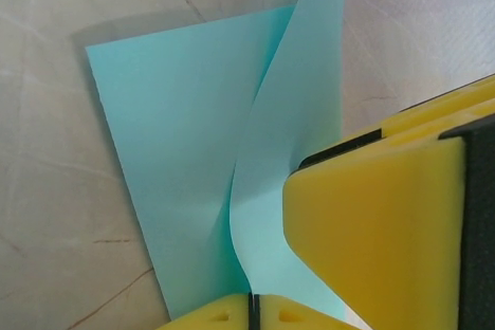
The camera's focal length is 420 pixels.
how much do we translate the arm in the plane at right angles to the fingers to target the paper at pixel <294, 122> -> Right 10 millimeters and up 35 millimeters.
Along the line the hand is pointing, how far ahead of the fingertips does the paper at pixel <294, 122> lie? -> Approx. 31 millimeters.
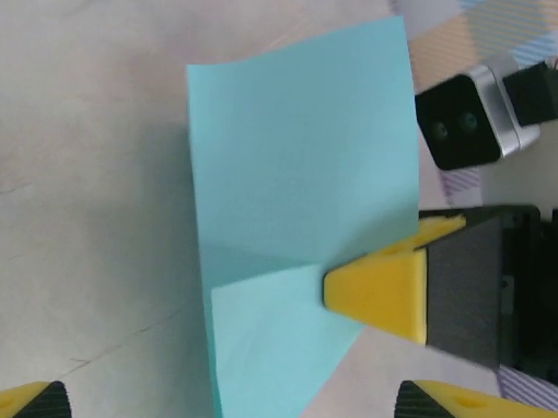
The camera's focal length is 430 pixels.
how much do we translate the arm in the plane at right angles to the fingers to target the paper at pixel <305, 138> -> Right 30 millimeters and up 34 millimeters.
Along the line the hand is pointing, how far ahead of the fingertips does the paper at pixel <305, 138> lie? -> Approx. 103 millimeters.
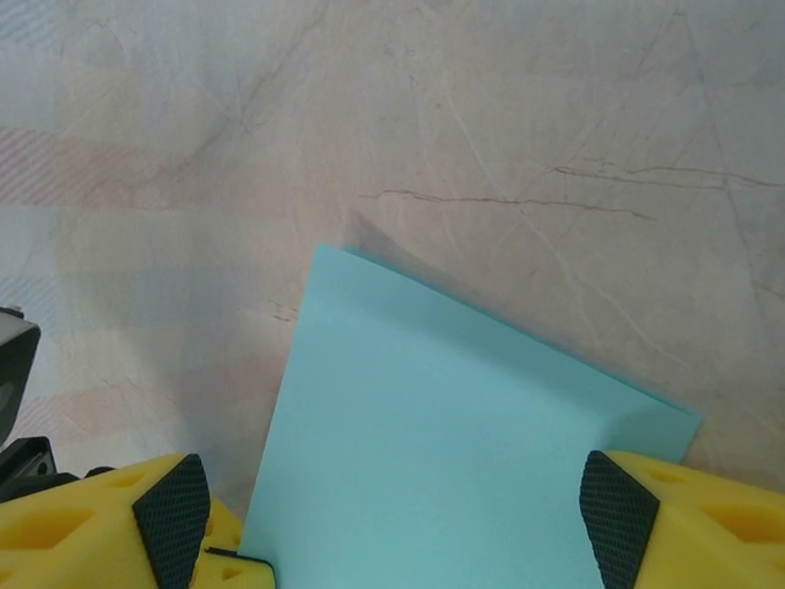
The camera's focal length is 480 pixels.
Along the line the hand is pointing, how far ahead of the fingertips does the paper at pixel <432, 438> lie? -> Approx. 24 millimeters.
